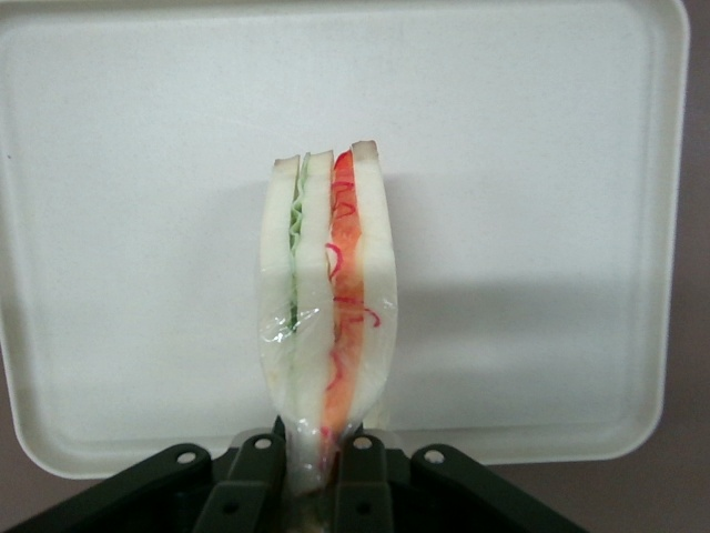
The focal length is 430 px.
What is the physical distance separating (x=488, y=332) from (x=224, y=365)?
0.520 feet

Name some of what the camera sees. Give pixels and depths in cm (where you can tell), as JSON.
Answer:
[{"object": "clear-wrapped sandwich", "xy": [327, 307]}, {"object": "cream tray", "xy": [534, 167], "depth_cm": 24.0}]

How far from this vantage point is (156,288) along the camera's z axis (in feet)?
0.823

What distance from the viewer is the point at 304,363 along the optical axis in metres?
0.132

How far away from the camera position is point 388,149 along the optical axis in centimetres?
23.9

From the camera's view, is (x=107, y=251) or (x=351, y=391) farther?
(x=107, y=251)

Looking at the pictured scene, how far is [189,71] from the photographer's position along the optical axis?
0.233 meters

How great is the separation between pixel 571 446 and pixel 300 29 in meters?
0.291

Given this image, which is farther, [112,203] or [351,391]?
[112,203]

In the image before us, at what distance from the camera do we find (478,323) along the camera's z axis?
0.829ft

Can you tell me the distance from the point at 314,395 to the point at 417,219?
14.1 centimetres

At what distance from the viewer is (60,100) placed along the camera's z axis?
235mm

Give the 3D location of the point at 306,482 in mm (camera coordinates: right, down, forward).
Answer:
(-14, 58, 119)

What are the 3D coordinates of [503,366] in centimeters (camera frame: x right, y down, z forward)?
(8.7, 5.7, 25.7)

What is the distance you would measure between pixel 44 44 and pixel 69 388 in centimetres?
19.5

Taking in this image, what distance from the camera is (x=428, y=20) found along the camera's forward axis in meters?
0.229

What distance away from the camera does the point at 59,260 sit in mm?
248

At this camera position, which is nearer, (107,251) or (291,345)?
(291,345)
